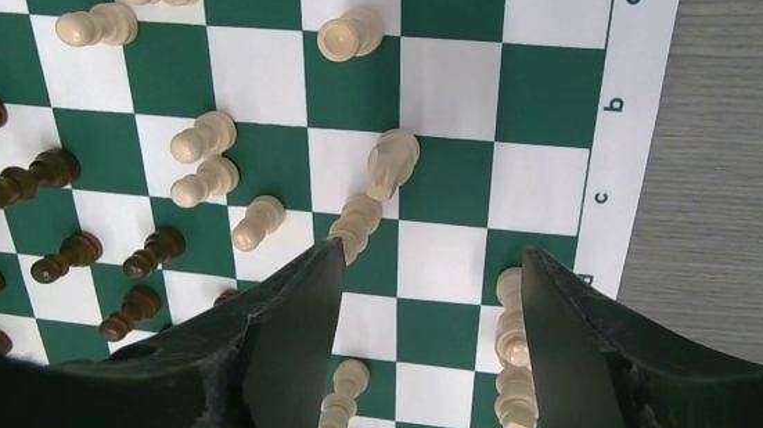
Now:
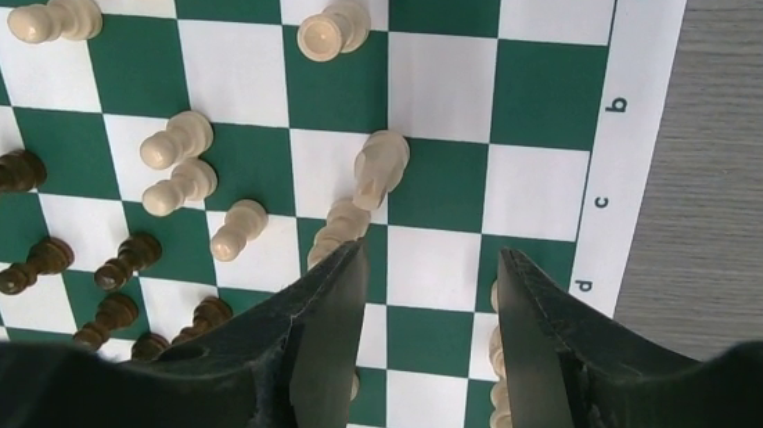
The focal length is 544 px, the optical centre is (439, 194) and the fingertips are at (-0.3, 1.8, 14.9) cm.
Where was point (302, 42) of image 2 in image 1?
[322, 43]
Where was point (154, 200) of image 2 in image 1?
[181, 192]
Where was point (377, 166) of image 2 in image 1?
[389, 158]
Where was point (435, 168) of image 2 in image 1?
[444, 165]
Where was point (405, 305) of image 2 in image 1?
[414, 298]
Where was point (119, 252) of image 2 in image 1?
[146, 245]
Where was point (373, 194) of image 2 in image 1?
[385, 185]
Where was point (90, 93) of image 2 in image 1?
[124, 95]
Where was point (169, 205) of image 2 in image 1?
[195, 198]
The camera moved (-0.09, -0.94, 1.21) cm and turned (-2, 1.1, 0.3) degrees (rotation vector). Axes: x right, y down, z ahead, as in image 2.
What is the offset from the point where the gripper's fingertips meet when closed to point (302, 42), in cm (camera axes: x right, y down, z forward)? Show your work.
Match in image 1: (322, 43)
Lens distortion: small
Without the rotation = (322, 43) rotated by (2, -1.1, -0.3) degrees = (309, 22)
Parallax in y = 22 - 42 = -20 px
Pixels from centre = 22 - 194 = -172 px
Depth = (focal length * move down - pixels from centre * move ahead) / parallax = (544 * (-0.94) - (-172) * 1.21) / (-20) = (-511.36 - (-208.12)) / (-20) = -303.24 / (-20) = 15.2 cm
Right of the camera = (x - centre x) * depth / focal length = (302 - 439) * 15.2 / 544 = -3.8 cm
Down from the camera = (y - centre y) * depth / focal length = (42 - 194) * 15.2 / 544 = -4.2 cm
From the fingertips = (right, down, depth) - fingertips = (-3.8, -4.2, 15.2) - (-0.3, 1.8, 14.9) = (-3.5, -6.0, 0.3) cm
Would the fingertips close on that exact spot? no
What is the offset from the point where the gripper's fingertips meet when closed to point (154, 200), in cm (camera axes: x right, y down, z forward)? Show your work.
Match in image 1: (181, 192)
Lens distortion: small
Without the rotation = (181, 192) rotated by (2, -1.1, -0.3) degrees = (168, 174)
Parallax in y = 174 - 200 = -26 px
Pixels from centre = 174 - 194 = -20 px
Depth = (focal length * move down - pixels from centre * move ahead) / parallax = (544 * (-0.94) - (-20) * 1.21) / (-26) = (-511.36 - (-24.2)) / (-26) = -487.16 / (-26) = 18.7 cm
Right of the camera = (x - centre x) * depth / focal length = (154 - 439) * 18.7 / 544 = -9.8 cm
Down from the camera = (y - centre y) * depth / focal length = (200 - 194) * 18.7 / 544 = 0.2 cm
From the fingertips = (right, down, depth) - fingertips = (-9.8, 0.2, 18.7) - (-0.3, 1.8, 14.9) = (-9.5, -1.6, 3.8) cm
Would the fingertips close on that exact spot? no
